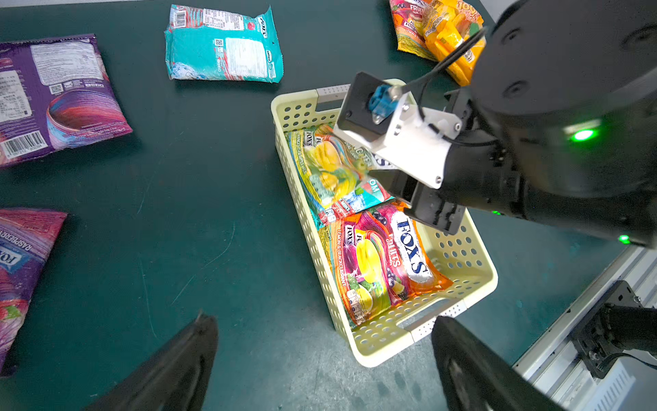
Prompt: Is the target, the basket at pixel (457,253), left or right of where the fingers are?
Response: That's right.

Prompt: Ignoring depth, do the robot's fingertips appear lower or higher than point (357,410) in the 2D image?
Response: In the 2D image, the robot's fingertips appear higher than point (357,410).

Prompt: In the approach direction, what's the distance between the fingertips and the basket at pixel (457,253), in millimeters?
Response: That'd be 198 mm.

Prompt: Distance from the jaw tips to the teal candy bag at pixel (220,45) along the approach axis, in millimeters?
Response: 348 mm from the fingertips.

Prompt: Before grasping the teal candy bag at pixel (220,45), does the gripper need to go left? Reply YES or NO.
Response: YES

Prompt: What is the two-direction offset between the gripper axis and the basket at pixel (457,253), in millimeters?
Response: Move the gripper 189 mm right and 125 mm down.

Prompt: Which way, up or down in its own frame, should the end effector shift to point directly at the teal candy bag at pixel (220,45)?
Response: Go up.

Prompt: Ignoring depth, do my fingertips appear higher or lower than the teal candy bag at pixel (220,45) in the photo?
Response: The fingertips are lower in the photo.

